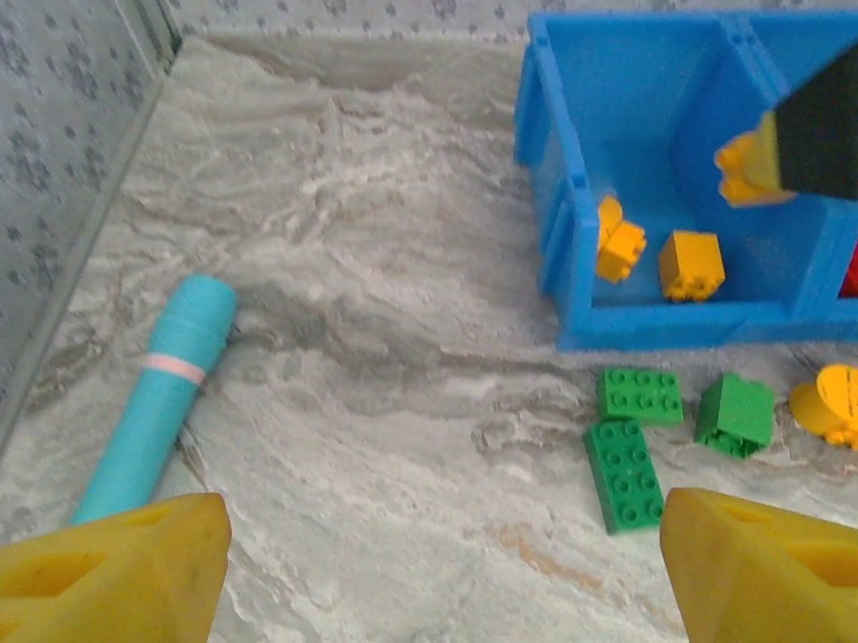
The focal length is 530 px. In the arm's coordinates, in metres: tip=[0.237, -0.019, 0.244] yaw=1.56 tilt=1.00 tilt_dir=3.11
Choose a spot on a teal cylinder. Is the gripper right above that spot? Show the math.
Teal cylinder: at (154, 395)
Where the gripper would land: (434, 603)
Gap right in the picture ≈ -0.167 m
Gap up in the picture ≈ 0.107 m
Picture right, in the arm's axes = (cos(yaw), sin(yaw)) = (cos(1.56), sin(1.56)) = (0.011, 1.000)
Picture up, in the arm's axes = (-sin(yaw), cos(yaw)) = (-1.000, 0.011)
Move = gap right * picture right + gap up * picture up = -0.167 * (0.011, 1.000) + 0.107 * (-1.000, 0.011) = (-0.109, -0.166) m
New position = tip + move = (0.237, -0.019) + (-0.109, -0.166) = (0.128, -0.185) m
Length of the move = sqrt((-0.109)^2 + (-0.166)^2) = 0.199 m
Lined up (within 0.02 m)? 0.199 >= 0.02, so no
